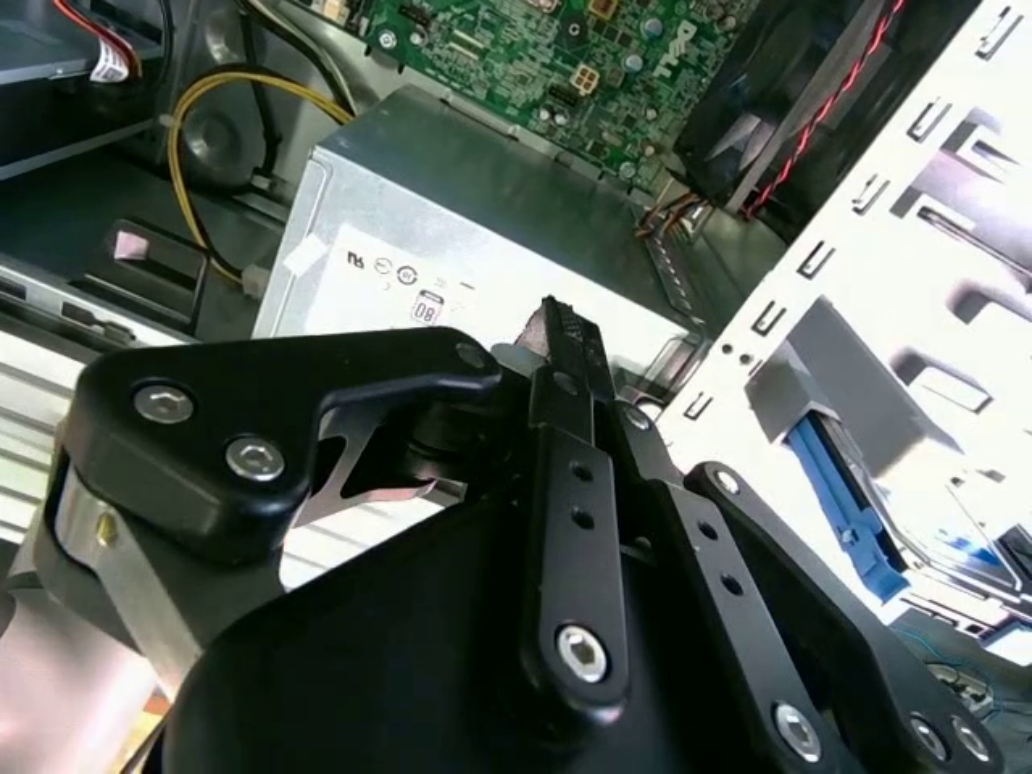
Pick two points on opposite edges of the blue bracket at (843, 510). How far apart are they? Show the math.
Actual span ~ 1.8 cm
Opposite edges: (827, 520), (861, 501)
Apparent span = sqrt((861 - 827)**2 + (520 - 501)**2) = 39 px
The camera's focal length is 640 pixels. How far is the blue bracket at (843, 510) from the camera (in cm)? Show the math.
Depth = focal length * actual span / apparent span = 640 * 1.8 / 39 = 29.5 cm
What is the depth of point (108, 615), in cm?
8.3
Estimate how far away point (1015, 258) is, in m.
0.349
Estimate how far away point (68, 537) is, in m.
0.080
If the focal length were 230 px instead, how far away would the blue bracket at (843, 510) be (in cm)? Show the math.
Depth = focal length * actual span / apparent span = 230 * 1.8 / 39 = 10.6 cm
